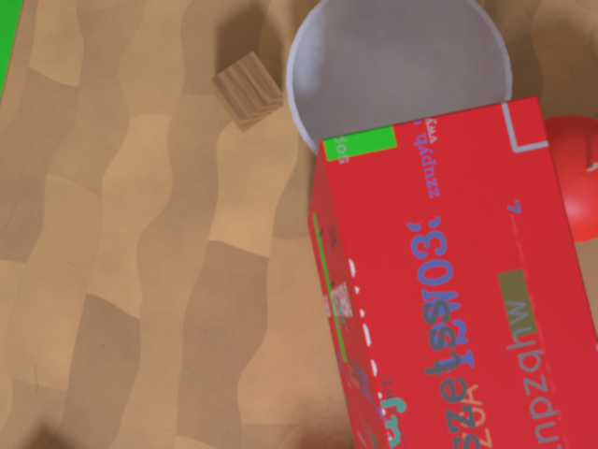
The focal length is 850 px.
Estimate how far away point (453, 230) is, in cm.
23.8
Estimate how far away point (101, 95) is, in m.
0.46
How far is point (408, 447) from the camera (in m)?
0.23
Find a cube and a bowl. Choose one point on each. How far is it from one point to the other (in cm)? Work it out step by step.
Cube: at (247, 92), depth ≈ 43.5 cm
Bowl: at (391, 64), depth ≈ 46.0 cm
Gap in the image plane ≈ 8.0 cm
Depth gap = 46.0 − 43.5 = 2.5 cm
Distance = √(gap in the image plane² + depth gap²) = √(8.0² + 2.5²) = 8.4 cm
